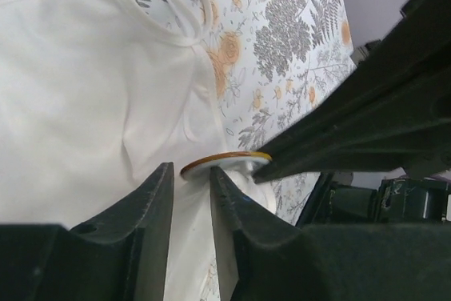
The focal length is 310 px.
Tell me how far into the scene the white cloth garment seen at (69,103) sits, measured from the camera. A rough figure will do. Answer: Its depth is about 18 cm.
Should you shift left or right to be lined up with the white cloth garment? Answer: Pretty sure it's left.
